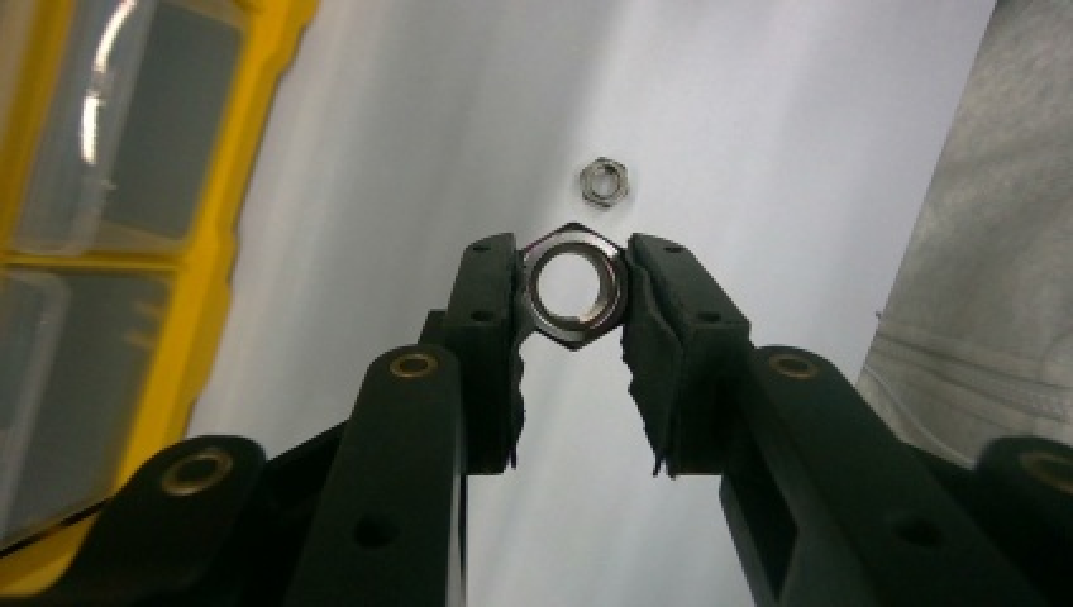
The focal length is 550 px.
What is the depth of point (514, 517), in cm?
26.5
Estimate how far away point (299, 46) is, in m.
0.268
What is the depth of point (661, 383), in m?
0.088
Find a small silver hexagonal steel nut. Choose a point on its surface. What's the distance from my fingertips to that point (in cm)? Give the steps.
Where the fingertips would meet: at (586, 335), depth: about 11.2 cm
Small silver hexagonal steel nut: at (606, 168), depth: about 25.3 cm
Forward = object depth - fingertip depth = 25.3 - 11.2 = 14.1 cm
Right of the fingertips: about 2.3 cm
Down from the fingertips: about -6.9 cm
Total distance = sqrt(forward^2 + right^2 + down^2) = sqrt(14.1^2 + 2.3^2 + (-6.9)^2) = 15.9 cm
